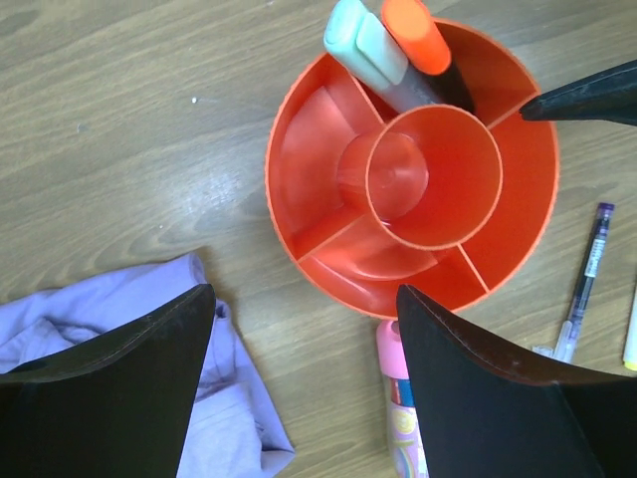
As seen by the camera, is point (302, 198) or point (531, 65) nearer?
point (302, 198)

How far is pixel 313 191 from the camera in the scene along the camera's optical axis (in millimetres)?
255

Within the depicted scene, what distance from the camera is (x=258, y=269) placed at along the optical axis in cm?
29.1

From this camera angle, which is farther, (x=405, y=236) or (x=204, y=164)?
(x=204, y=164)

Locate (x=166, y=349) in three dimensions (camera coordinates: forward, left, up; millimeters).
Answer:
(105, 42, -29)

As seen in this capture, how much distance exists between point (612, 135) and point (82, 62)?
15.24 inches

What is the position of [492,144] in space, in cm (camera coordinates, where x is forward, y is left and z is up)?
(16.9, -7.4, 4.3)

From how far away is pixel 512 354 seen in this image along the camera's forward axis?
8.1 cm

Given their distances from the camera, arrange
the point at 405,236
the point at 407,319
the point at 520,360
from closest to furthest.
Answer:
the point at 520,360, the point at 407,319, the point at 405,236

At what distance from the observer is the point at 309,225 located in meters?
0.254

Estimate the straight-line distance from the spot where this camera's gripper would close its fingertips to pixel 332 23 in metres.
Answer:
0.109

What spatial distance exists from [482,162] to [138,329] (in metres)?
0.160

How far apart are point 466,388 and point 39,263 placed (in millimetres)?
306

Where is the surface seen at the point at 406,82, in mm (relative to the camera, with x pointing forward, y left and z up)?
(187, -41, 78)

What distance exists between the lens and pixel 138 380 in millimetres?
90

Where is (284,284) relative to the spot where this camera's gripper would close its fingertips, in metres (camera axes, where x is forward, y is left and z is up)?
(0.146, 0.022, -0.012)

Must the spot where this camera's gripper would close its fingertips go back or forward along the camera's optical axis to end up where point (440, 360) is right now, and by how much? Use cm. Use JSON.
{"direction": "back", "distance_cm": 5.2}

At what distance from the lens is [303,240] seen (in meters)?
0.223

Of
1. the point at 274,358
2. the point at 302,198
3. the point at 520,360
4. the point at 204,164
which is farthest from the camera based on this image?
the point at 274,358

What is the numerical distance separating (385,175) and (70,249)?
0.752 ft

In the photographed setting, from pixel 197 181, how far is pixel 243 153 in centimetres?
3.8

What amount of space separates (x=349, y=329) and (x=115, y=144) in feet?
0.710

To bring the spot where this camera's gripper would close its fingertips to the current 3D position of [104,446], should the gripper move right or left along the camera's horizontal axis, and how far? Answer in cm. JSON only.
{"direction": "left", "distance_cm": 3.6}

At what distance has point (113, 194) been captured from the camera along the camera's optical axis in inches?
10.76

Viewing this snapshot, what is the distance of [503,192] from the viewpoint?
0.234 metres

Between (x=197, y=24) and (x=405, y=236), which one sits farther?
(x=197, y=24)

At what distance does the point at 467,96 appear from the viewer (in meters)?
0.207
